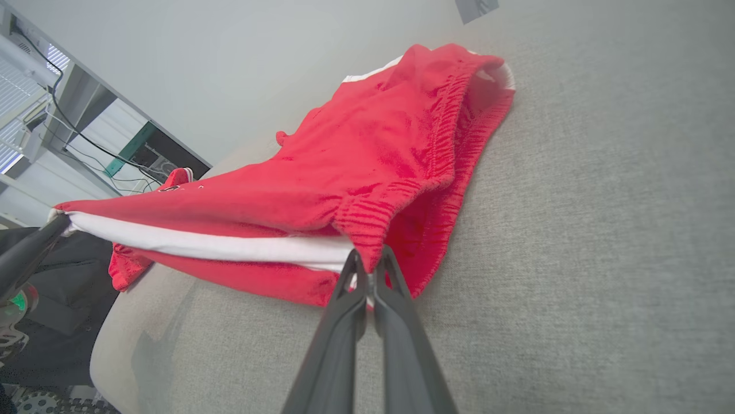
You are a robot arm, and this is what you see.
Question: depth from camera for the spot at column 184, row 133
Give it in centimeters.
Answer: 95.0

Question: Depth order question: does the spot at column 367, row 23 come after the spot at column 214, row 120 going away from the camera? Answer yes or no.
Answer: No.

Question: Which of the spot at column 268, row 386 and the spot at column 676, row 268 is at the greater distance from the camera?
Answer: spot at column 268, row 386

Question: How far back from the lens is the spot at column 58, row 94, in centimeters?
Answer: 90.1

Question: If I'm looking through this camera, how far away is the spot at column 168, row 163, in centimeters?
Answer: 150.5

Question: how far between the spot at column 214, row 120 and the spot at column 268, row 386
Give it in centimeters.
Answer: 91.5

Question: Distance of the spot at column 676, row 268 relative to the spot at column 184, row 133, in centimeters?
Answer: 115.1

